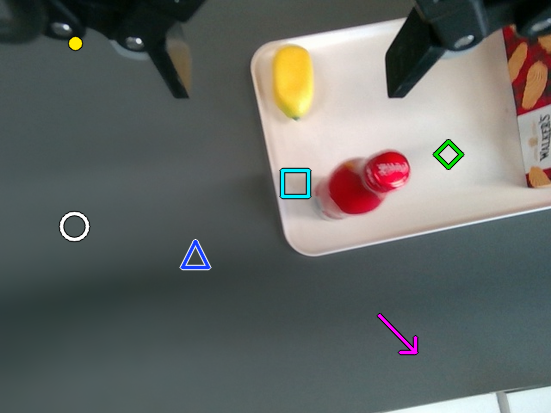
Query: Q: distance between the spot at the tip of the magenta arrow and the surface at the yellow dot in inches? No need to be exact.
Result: About 22in.
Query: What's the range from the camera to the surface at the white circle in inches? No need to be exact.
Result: I'd estimate 15in.
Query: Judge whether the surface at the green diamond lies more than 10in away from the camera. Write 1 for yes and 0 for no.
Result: 1
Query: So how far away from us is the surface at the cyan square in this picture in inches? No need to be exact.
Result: It's about 16in away.
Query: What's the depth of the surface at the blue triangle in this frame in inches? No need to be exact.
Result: Roughly 15in.
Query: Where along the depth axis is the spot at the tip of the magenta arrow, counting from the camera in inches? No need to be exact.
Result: Roughly 15in.
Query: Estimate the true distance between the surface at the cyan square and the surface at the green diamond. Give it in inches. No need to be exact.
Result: Around 7in.
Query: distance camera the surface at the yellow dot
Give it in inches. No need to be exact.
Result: 16in from the camera.
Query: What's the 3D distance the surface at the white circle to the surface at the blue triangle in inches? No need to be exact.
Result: It's about 6in.
